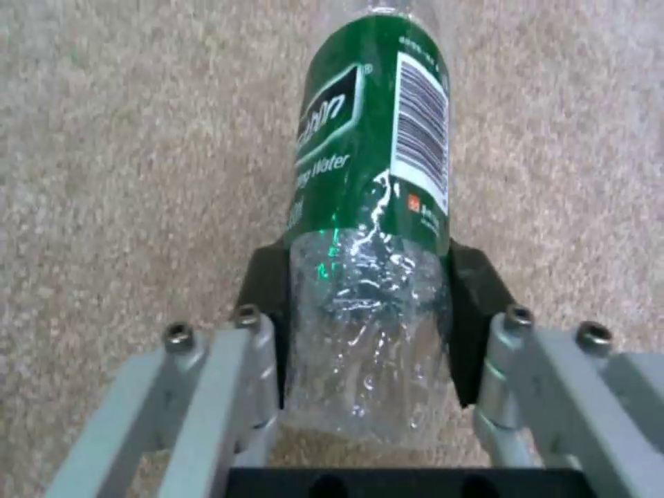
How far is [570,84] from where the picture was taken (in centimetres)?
19.7

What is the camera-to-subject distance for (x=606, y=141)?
0.196m

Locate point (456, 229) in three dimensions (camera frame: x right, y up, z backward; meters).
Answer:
(0.060, 0.007, -0.162)

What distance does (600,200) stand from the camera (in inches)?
7.32

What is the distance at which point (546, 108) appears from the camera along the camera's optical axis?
0.618ft

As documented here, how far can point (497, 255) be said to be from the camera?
0.165 m

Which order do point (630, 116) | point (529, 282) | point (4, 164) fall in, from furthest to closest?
point (630, 116) → point (529, 282) → point (4, 164)

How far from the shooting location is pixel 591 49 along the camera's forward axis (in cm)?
20.7

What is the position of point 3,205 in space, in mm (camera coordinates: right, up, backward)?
(-127, 13, -129)

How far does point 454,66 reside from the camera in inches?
7.06

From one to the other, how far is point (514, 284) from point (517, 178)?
0.140 ft

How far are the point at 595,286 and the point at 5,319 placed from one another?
0.262 m

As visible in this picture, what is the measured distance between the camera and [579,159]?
18.8 cm

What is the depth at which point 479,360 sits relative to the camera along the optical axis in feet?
0.308

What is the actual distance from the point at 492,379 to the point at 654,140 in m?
0.209

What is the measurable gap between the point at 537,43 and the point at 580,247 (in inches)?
3.68

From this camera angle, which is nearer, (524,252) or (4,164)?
(4,164)

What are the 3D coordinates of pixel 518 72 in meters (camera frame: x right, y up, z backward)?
(0.105, 0.075, -0.188)

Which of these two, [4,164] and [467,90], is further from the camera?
[467,90]

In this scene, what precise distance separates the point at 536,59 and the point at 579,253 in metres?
0.087

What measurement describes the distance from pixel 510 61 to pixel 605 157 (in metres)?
0.070

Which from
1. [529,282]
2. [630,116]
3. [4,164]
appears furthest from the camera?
[630,116]
